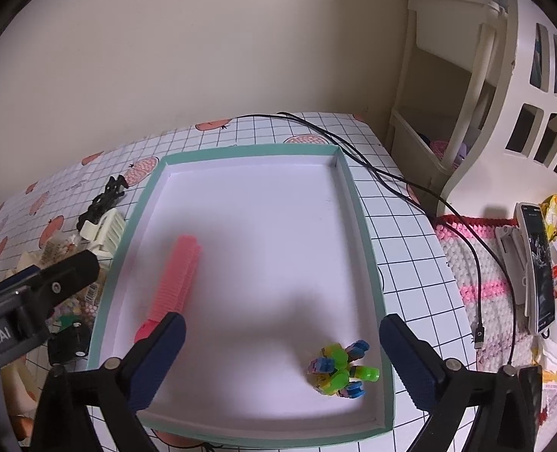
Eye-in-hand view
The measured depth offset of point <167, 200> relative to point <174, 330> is 177 mm.
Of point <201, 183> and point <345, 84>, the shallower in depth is point <201, 183>.
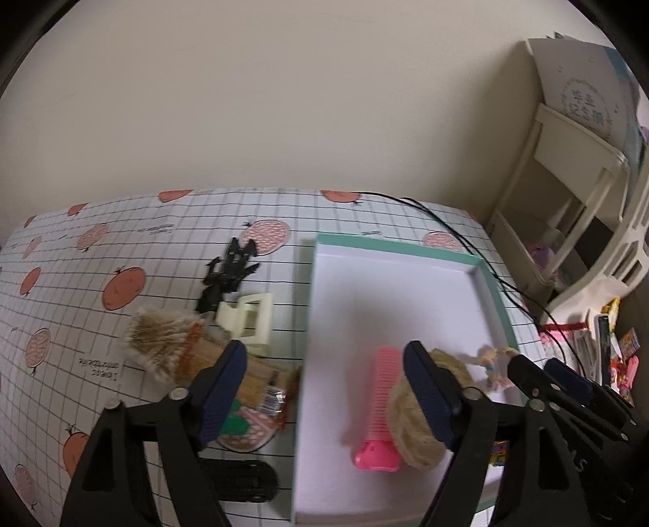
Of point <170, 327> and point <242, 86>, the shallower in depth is point <170, 327>.
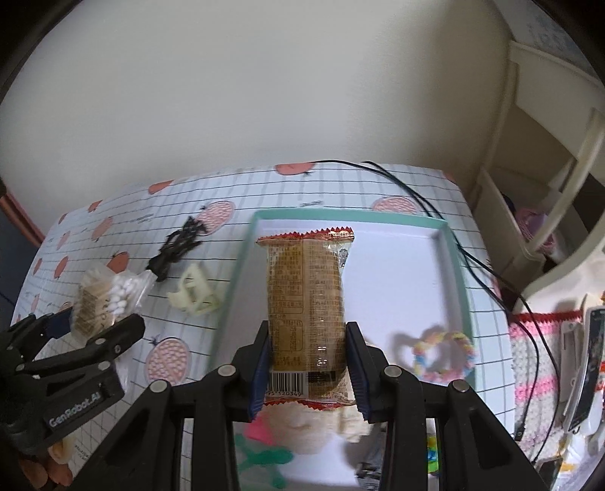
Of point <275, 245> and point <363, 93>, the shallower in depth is point <275, 245>.
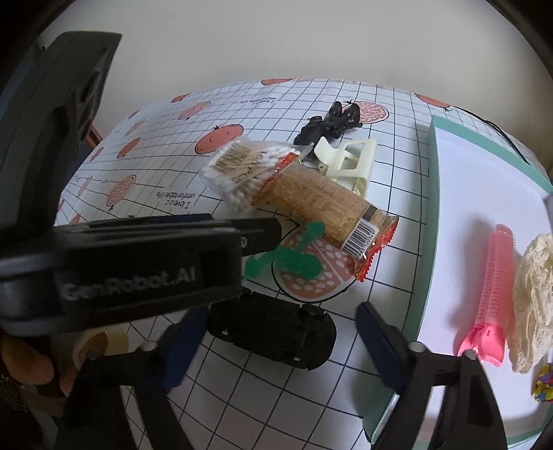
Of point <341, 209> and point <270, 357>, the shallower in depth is point <270, 357>.
